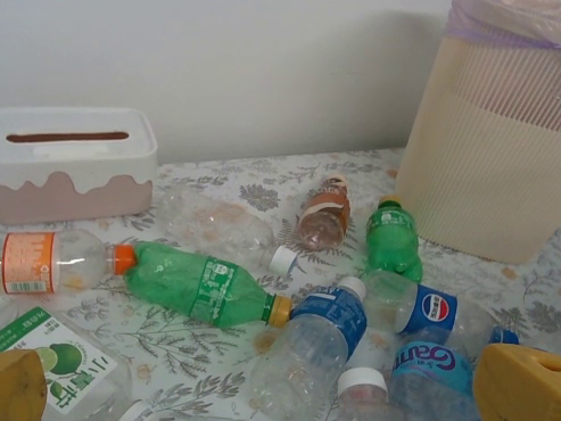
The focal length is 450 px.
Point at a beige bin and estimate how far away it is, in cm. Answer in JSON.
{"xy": [517, 123], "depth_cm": 48.9}
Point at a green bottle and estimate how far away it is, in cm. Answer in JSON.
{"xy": [204, 285], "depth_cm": 41.2}
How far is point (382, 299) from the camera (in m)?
0.449
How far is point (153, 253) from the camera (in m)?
0.439
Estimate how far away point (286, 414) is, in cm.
36.8
